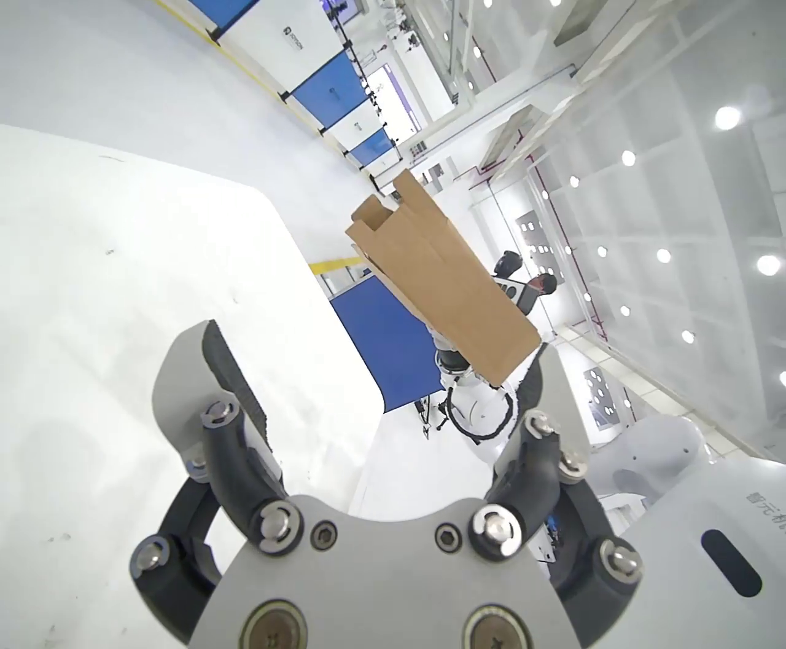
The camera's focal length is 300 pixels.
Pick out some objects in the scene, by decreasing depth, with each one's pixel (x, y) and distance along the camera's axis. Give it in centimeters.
1. white partition panel: [391, 157], 640.4 cm
2. display screen: [402, 123], 613.7 cm
3. blue partition panel: [379, 142], 557.4 cm
4. white partition panel: [362, 122], 491.7 cm
5. blue partition panel: [335, 90], 408.0 cm
6. white partition panel: [291, 39], 312.0 cm
7. blue partition panel: [398, 350], 132.6 cm

